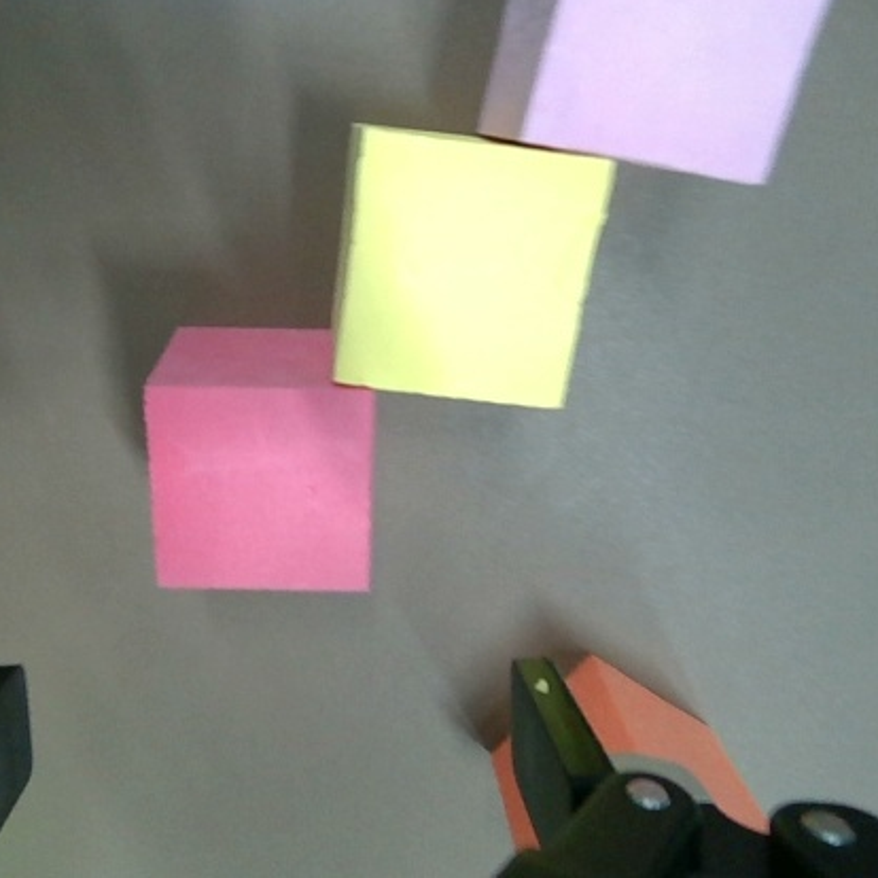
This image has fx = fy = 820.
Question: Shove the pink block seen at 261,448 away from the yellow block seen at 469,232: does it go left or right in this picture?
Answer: left

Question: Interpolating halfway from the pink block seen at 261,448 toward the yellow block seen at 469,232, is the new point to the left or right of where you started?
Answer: right

